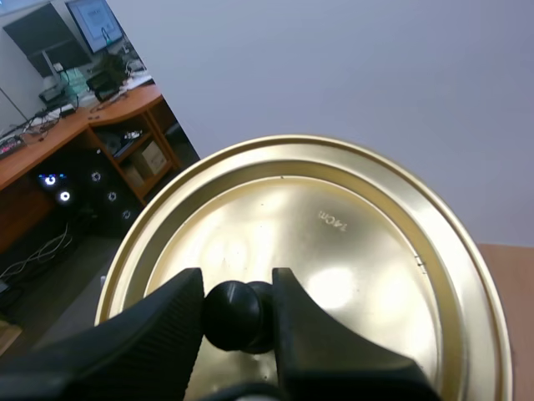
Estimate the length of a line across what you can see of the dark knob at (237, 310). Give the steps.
Real size ~ 2.2 cm
Edges: (237, 281), (237, 349)
Size in pixels = 349 - 281 = 68 px
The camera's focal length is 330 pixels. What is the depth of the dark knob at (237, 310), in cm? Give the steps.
Depth = focal length * real size / size in pixels = 330 * 2.2 / 68 = 10.7 cm
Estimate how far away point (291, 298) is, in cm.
8.9
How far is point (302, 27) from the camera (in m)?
0.354
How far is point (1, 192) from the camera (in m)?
2.065
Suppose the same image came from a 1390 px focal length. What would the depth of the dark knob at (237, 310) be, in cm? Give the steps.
Depth = focal length * real size / size in pixels = 1390 * 2.2 / 68 = 45.0 cm
